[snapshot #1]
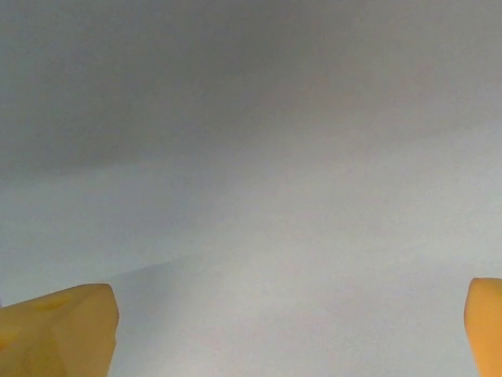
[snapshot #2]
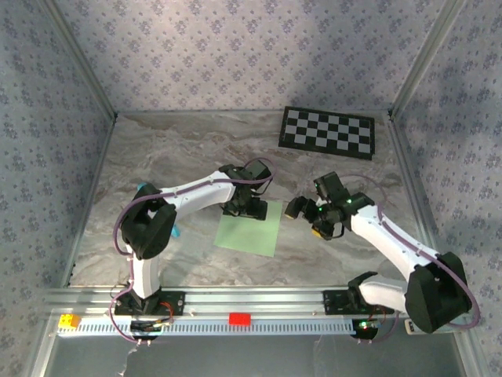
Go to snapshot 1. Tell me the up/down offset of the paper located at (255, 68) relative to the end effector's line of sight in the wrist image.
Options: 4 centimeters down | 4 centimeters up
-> 4 centimeters up
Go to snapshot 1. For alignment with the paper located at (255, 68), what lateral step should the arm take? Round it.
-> 1 centimeter left
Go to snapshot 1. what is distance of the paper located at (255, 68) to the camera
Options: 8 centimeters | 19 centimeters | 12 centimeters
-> 12 centimeters
